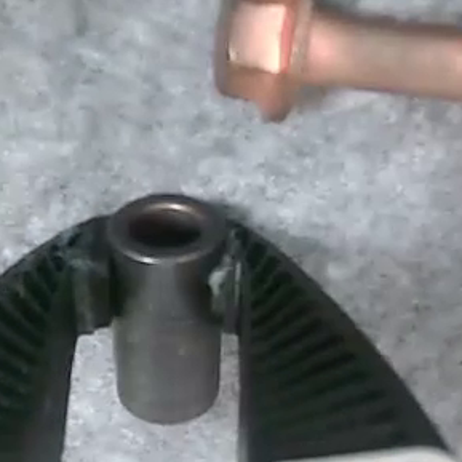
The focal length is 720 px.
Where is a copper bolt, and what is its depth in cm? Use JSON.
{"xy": [416, 61], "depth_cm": 9.5}
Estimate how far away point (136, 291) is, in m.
0.108
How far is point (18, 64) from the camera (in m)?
0.109
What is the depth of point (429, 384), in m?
0.133
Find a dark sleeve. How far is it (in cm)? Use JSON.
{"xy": [163, 341], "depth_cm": 11.3}
